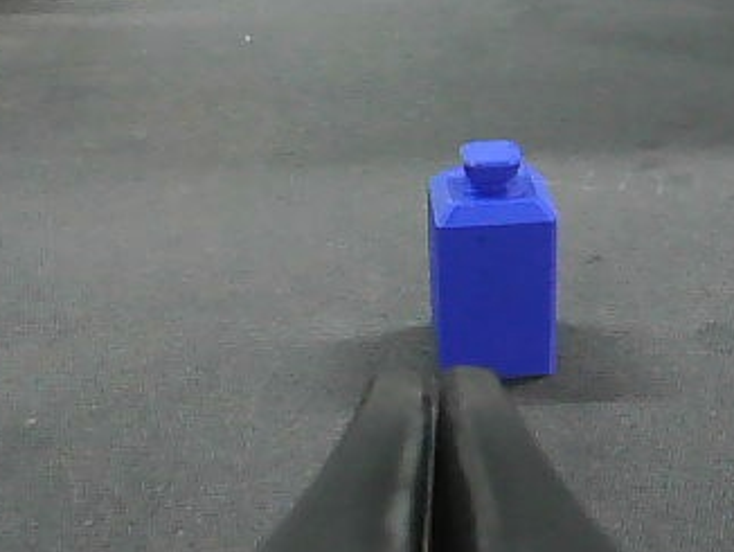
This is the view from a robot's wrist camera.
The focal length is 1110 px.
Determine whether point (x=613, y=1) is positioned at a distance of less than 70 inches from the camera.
Yes
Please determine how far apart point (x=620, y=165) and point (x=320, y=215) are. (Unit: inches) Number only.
7.0
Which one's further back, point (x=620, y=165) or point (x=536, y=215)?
point (x=620, y=165)
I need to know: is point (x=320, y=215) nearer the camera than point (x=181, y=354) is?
No
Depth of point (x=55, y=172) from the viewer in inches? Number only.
26.3
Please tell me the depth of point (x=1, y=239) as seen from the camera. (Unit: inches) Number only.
23.2
